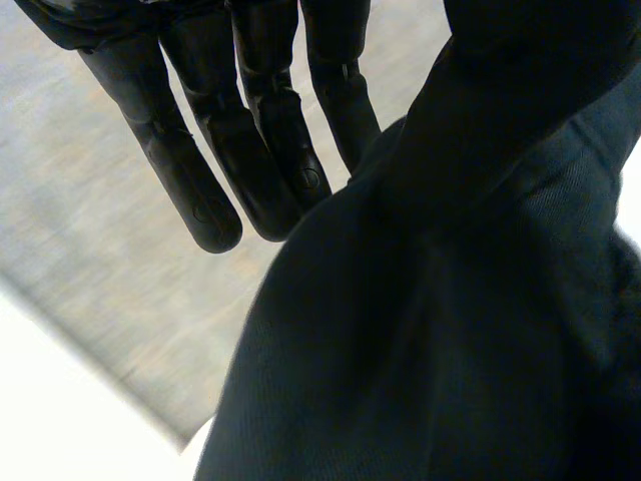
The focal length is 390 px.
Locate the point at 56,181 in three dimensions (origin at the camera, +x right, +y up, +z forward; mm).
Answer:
(-347, 81, 511)

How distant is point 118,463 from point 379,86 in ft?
1.977

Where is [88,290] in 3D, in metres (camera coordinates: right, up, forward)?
(-0.325, -0.065, 0.545)

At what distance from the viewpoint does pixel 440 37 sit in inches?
21.94

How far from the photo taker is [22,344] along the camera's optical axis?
49.9cm

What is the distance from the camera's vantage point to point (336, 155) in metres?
0.567

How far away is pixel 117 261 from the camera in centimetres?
54.4

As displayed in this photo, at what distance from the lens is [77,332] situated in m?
0.554

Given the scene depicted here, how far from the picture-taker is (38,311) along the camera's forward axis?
1.753 feet

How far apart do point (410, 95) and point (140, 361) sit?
55.3 centimetres

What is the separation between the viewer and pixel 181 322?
1.890 feet

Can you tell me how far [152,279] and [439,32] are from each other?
1.764 ft

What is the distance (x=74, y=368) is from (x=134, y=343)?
80mm

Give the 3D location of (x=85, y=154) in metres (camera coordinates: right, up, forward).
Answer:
(-0.309, 0.117, 0.511)

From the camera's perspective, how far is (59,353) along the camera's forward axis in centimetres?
53.2

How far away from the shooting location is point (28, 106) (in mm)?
488

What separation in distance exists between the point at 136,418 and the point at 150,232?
270 millimetres

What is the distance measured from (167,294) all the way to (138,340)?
0.270ft
